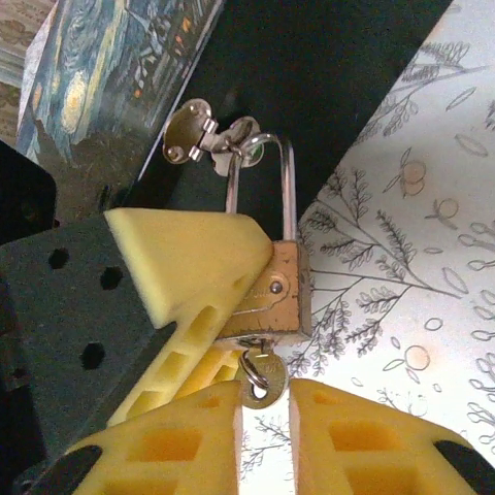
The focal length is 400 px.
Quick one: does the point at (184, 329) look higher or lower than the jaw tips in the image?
Higher.
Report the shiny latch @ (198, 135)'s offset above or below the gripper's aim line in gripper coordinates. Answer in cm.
Up: 5.0 centimeters.
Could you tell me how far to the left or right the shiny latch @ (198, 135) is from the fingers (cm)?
Left: 2.0 centimeters.
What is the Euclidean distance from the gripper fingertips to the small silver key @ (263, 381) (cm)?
1.2 centimeters.
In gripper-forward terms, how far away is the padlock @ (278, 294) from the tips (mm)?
20 millimeters.
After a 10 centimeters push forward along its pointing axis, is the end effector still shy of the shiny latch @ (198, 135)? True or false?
False.
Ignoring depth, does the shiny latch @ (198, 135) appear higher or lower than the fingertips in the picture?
Higher.
